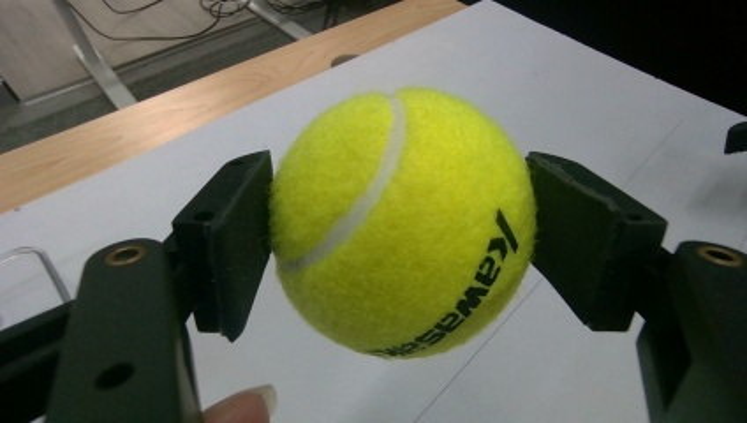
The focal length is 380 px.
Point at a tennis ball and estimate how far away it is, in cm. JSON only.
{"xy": [402, 208], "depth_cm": 7.7}
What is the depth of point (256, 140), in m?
0.343
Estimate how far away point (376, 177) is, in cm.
7.9
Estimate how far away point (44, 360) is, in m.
0.064
